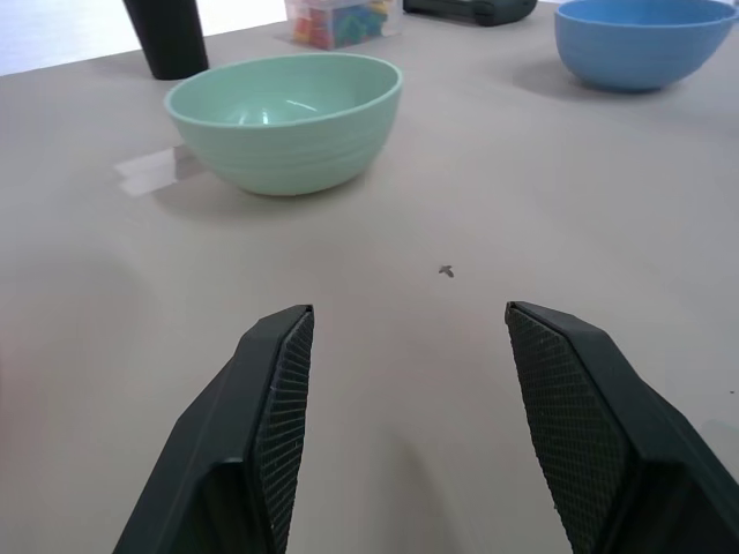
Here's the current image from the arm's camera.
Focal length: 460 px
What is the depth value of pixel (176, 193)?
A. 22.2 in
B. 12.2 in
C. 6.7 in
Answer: B.
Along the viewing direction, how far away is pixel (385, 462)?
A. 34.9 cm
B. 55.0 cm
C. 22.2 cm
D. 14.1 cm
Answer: D.
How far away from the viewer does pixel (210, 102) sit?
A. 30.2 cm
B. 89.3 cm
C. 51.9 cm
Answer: A.
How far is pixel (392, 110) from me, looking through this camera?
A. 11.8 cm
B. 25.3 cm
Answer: B.
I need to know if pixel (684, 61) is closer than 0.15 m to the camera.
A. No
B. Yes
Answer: A.
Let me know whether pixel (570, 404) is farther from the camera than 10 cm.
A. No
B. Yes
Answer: A.
